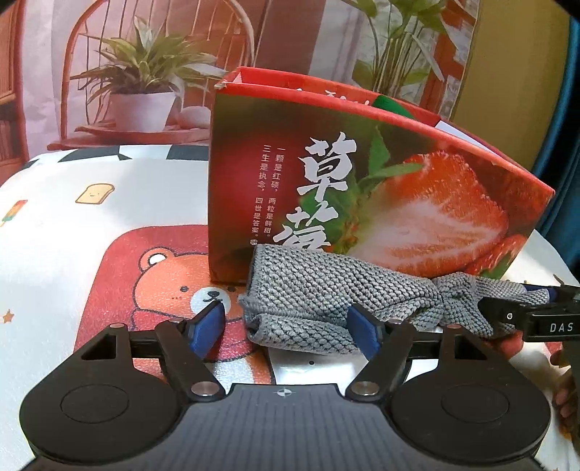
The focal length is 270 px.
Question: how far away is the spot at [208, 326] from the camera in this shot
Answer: about 11.6 centimeters

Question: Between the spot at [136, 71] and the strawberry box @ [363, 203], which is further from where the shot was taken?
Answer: the spot at [136, 71]

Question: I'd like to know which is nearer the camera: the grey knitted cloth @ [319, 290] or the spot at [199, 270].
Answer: the grey knitted cloth @ [319, 290]

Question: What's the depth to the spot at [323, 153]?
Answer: about 12.5 centimeters

